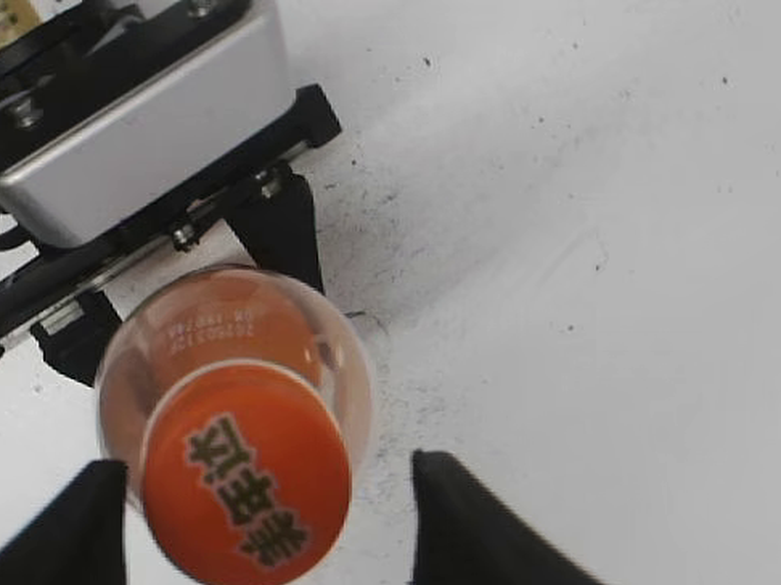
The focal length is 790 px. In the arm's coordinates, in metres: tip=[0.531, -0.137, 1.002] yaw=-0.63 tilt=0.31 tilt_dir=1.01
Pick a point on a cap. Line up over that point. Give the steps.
Cap: at (245, 487)
Going straight down, the gripper lands at: (271, 521)
Offset right in the picture: about -0.003 m
Offset up in the picture: about 0.010 m
Picture right, in the arm's axes = (cos(yaw), sin(yaw)) = (cos(-0.63), sin(-0.63)) = (0.808, -0.589)
Picture up, in the arm's axes = (-sin(yaw), cos(yaw)) = (0.589, 0.808)
Move = offset right * picture right + offset up * picture up = -0.003 * (0.808, -0.589) + 0.010 * (0.589, 0.808) = (0.003, 0.010) m
Goal = tip + move = (0.531, -0.137) + (0.003, 0.010) = (0.534, -0.127) m
Distance to move = sqrt(0.003^2 + 0.010^2) = 0.010 m
Lined up before moving (within 0.02 m)? 0.010 < 0.02, so yes
